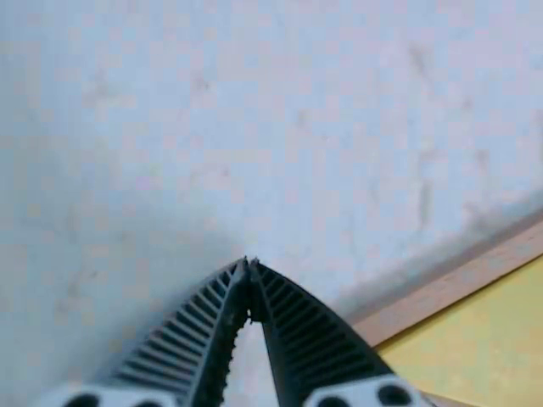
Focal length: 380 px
the spot at x=137, y=371 further than 12 cm from cam Answer: Nope.
the spot at x=38, y=373 further than 8.8 cm from cam Answer: Yep.
the spot at x=506, y=77 further than 11 cm from cam Answer: Yep.
the spot at x=356, y=369 further than 6 cm from cam Answer: Yep.
